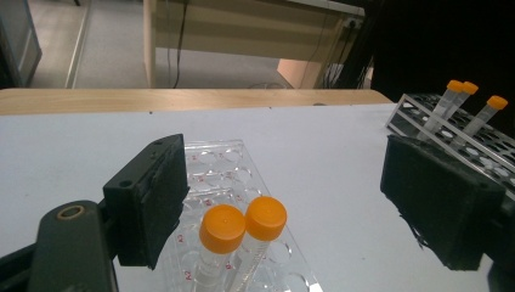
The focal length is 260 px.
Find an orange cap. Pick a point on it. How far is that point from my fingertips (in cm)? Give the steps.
Where the fingertips would meet: pixel (280, 150), depth: about 11.2 cm
Orange cap: pixel (222, 228), depth: about 12.0 cm
Forward = object depth - fingertip depth = 12.0 - 11.2 = 0.8 cm
Right of the fingertips: about -2.5 cm
Down from the fingertips: about 3.5 cm
Total distance = sqrt(forward^2 + right^2 + down^2) = sqrt(0.8^2 + (-2.5)^2 + 3.5^2) = 4.4 cm
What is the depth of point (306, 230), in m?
0.281
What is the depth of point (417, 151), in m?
0.081
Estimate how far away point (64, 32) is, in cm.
210.6
